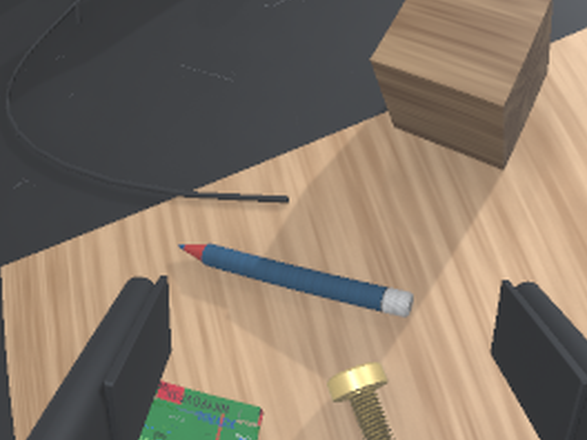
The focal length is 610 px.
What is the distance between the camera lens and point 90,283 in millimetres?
300

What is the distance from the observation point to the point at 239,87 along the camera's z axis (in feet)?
1.042

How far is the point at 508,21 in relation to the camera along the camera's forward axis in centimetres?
21.5

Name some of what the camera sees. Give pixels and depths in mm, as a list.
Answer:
- bolt (367, 414): 222 mm
- cube (465, 61): 215 mm
- pen (303, 278): 255 mm

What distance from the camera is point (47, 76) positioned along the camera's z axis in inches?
14.64

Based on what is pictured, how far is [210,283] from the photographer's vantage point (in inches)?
11.01

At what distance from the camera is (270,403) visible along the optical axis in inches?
9.89

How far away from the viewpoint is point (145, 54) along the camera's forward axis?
34.9 cm
